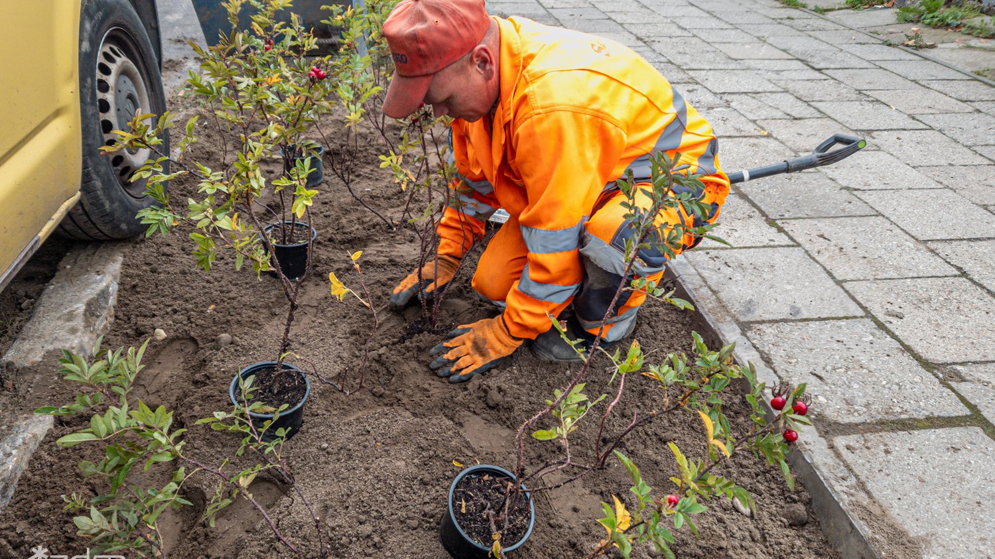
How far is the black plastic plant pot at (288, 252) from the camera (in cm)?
303.9
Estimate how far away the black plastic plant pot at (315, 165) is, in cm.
377.1
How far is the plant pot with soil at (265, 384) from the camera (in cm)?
222.5
